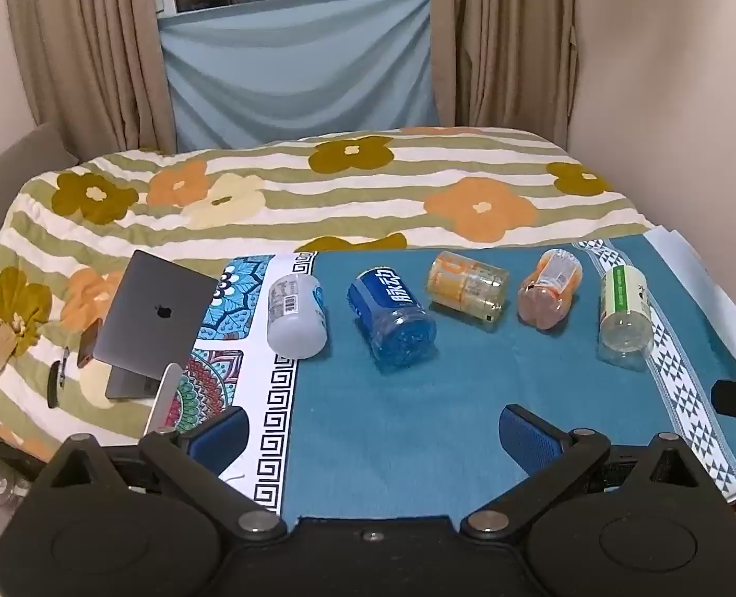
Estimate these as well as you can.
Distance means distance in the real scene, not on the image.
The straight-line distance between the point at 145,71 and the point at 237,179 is 73cm.
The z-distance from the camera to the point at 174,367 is 36cm.
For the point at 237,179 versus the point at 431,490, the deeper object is the point at 237,179.
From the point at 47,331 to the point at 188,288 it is 42cm.
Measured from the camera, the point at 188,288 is 74cm away.
